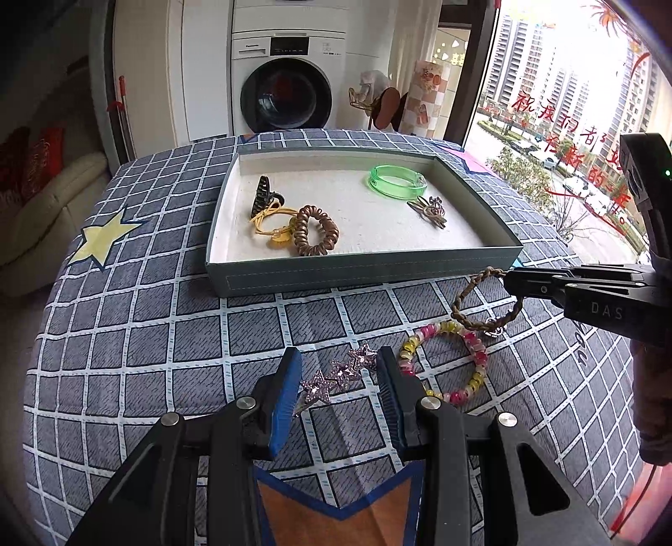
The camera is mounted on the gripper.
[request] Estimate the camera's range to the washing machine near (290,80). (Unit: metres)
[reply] 0.943 m
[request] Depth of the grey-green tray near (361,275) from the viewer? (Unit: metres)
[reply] 0.196 m
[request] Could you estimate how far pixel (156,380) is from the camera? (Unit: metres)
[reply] 0.134 m
